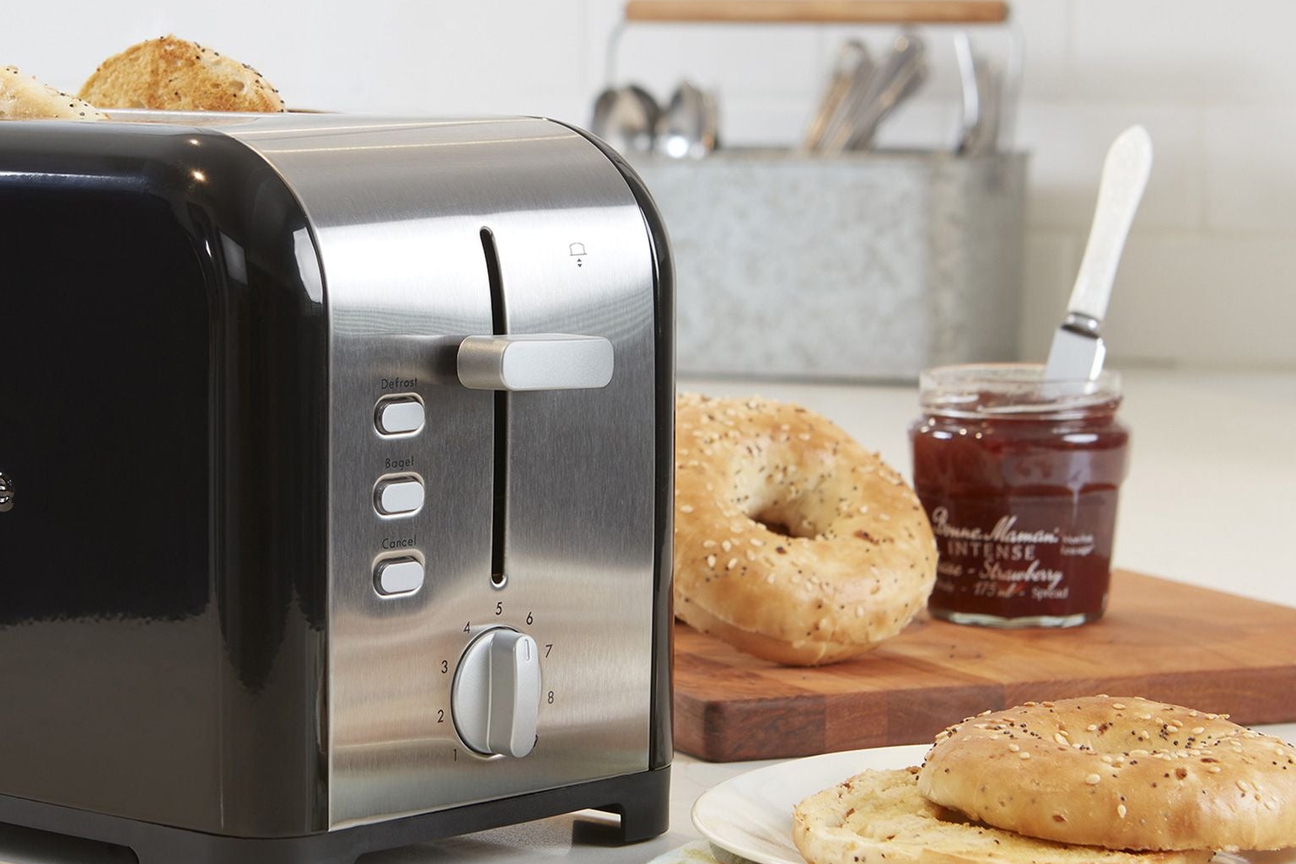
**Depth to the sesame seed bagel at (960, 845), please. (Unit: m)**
Maybe 1.04 meters.

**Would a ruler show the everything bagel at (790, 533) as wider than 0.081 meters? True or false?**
True.

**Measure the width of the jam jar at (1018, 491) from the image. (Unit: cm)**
roughly 7 centimeters

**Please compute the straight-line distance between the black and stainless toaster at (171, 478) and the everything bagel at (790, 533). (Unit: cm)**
40 centimeters

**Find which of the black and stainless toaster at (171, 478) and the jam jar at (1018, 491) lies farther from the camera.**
The jam jar is farther.

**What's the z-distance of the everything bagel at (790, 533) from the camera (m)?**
About 1.40 meters.

